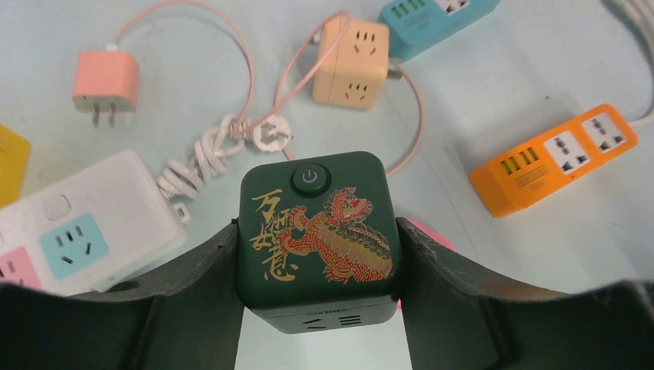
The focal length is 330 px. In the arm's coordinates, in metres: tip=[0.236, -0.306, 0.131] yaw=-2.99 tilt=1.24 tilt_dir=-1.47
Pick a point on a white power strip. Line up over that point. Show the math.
White power strip: at (85, 231)
Spot straight below the gripper: (325, 227)
Error right in the picture: about -0.151 m
Error up in the picture: about 0.016 m
Picture right, in the arm's axes = (cos(yaw), sin(yaw)) = (cos(-2.99), sin(-2.99)) = (-0.989, -0.151)
Picture up, in the arm's axes = (-sin(yaw), cos(yaw)) = (0.151, -0.989)
Move = error right * picture right + error up * picture up = -0.151 * (-0.989, -0.151) + 0.016 * (0.151, -0.989) = (0.152, 0.007) m
Target = tip + move = (0.236, -0.306) + (0.152, 0.007) = (0.388, -0.299) m
Length of the move = sqrt(0.152^2 + 0.007^2) = 0.152 m
Lined up already (within 0.02 m)? 0.152 >= 0.02, so no
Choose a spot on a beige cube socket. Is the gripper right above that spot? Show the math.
Beige cube socket: at (352, 72)
Spot straight below the gripper: (325, 227)
Error right in the picture: about 0.030 m
Error up in the picture: about 0.142 m
Picture right, in the arm's axes = (cos(yaw), sin(yaw)) = (cos(-2.99), sin(-2.99)) = (-0.989, -0.151)
Picture up, in the arm's axes = (-sin(yaw), cos(yaw)) = (0.151, -0.989)
Move = error right * picture right + error up * picture up = 0.030 * (-0.989, -0.151) + 0.142 * (0.151, -0.989) = (-0.008, -0.145) m
Target = tip + move = (0.236, -0.306) + (-0.008, -0.145) = (0.228, -0.451) m
Length of the move = sqrt((-0.008)^2 + (-0.145)^2) = 0.145 m
Lined up (within 0.02 m)? 0.145 >= 0.02, so no
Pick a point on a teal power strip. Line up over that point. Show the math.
Teal power strip: at (423, 21)
Spot straight below the gripper: (325, 227)
Error right in the picture: about 0.106 m
Error up in the picture: about 0.226 m
Picture right, in the arm's axes = (cos(yaw), sin(yaw)) = (cos(-2.99), sin(-2.99)) = (-0.989, -0.151)
Picture up, in the arm's axes = (-sin(yaw), cos(yaw)) = (0.151, -0.989)
Move = error right * picture right + error up * picture up = 0.106 * (-0.989, -0.151) + 0.226 * (0.151, -0.989) = (-0.071, -0.240) m
Target = tip + move = (0.236, -0.306) + (-0.071, -0.240) = (0.165, -0.546) m
Length of the move = sqrt((-0.071)^2 + (-0.240)^2) = 0.250 m
Lined up already (within 0.02 m)? 0.250 >= 0.02, so no
